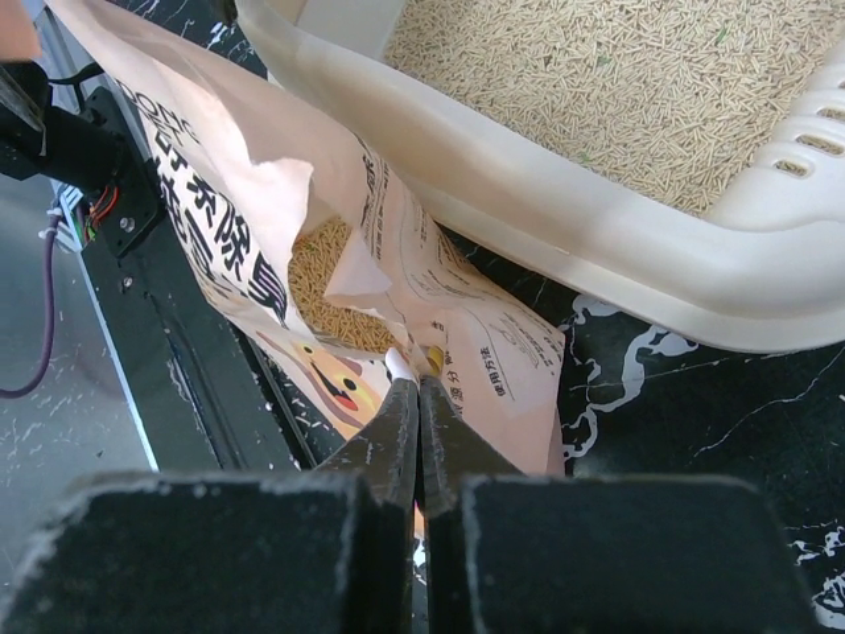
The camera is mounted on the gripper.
Toward the bag near column 256, row 168, the litter box near column 746, row 276 must move in the image in this vertical direction: up.
From the camera's view, the bag near column 256, row 168 is located, with respect to the hand, on the left.
direction to move the litter box near column 746, row 276 to reach the bag near column 256, row 168, left or right: left
